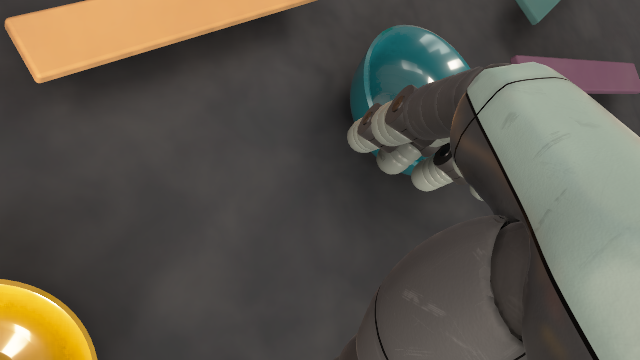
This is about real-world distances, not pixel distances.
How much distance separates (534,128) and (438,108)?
5.1 cm

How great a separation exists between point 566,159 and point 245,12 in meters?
0.236

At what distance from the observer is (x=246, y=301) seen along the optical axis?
281mm

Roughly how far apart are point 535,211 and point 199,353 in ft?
0.686

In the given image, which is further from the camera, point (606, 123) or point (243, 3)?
point (243, 3)

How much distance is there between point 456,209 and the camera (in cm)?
37.9

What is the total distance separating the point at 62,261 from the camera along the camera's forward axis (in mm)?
242

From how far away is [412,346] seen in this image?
10.3 centimetres

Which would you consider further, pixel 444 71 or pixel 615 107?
pixel 615 107

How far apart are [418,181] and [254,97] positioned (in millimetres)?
131

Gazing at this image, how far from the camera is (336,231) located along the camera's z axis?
322 mm

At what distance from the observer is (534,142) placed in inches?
4.05

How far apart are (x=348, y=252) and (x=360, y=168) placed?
56mm

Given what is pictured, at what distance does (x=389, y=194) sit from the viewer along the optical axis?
35.1 cm

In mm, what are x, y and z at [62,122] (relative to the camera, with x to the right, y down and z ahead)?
(-124, -28, 258)

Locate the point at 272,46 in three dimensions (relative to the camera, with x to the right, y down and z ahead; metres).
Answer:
(-0.030, -0.083, 0.335)

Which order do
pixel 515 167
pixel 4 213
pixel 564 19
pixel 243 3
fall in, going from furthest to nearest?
pixel 564 19, pixel 243 3, pixel 4 213, pixel 515 167

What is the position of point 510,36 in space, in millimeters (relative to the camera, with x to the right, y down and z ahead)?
(167, -126, 473)

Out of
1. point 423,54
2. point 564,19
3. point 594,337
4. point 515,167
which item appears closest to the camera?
point 594,337

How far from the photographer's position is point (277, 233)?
30.1 cm

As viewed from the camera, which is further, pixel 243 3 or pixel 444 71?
pixel 444 71

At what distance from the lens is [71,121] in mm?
260

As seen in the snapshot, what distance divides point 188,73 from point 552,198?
24.6 cm
